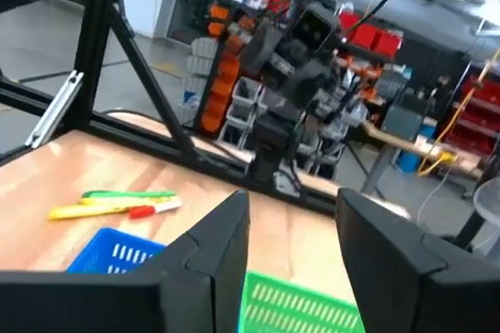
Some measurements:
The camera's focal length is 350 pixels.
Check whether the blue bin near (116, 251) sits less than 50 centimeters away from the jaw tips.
Yes
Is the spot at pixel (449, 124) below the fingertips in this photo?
No
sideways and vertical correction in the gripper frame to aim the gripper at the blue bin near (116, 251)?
15.0 centimeters left and 16.6 centimeters down
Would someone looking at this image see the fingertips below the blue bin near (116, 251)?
No
